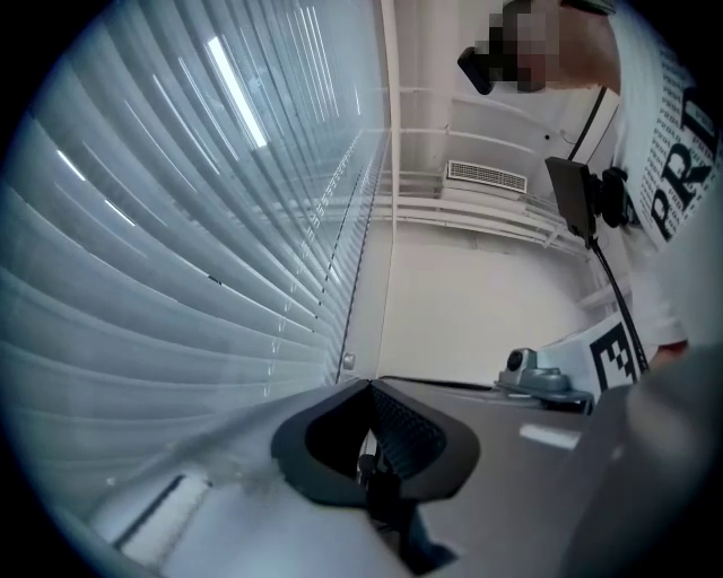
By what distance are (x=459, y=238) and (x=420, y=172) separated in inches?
39.96

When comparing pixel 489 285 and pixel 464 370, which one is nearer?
pixel 464 370

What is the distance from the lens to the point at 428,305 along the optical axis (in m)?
1.722

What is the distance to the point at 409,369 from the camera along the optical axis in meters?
1.492

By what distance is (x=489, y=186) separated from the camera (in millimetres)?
1445

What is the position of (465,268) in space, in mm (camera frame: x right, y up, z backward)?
(1239, 263, -1892)

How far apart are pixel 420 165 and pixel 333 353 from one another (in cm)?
238.5

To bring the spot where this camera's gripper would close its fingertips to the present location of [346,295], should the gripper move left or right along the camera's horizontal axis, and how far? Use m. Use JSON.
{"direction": "left", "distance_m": 0.042}

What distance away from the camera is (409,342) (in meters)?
1.585

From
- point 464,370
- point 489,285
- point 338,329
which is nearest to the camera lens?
point 338,329

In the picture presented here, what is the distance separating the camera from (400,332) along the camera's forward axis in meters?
1.624

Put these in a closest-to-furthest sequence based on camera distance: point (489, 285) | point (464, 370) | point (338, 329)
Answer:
point (338, 329)
point (464, 370)
point (489, 285)

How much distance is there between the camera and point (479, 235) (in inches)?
83.10

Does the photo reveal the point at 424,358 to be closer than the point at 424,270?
Yes

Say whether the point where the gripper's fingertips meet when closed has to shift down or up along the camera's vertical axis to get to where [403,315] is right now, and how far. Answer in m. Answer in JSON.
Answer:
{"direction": "down", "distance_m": 0.210}

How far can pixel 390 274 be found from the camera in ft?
6.123

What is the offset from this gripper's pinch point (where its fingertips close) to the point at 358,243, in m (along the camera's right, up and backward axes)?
(-0.020, 0.157, -0.263)

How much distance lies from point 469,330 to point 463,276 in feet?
2.107

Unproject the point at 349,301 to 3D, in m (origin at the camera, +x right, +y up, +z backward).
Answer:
(-0.028, -0.024, -0.329)

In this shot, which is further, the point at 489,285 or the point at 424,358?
the point at 489,285

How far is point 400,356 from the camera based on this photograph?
1.540m

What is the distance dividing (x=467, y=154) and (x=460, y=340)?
2134 mm

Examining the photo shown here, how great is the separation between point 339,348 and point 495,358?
1.955m

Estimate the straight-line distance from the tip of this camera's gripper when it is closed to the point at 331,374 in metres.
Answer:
0.198

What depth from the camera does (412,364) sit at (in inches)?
59.45

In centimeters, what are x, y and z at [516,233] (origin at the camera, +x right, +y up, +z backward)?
(197.5, 73.4, -171.3)

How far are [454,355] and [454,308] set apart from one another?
19.13 inches
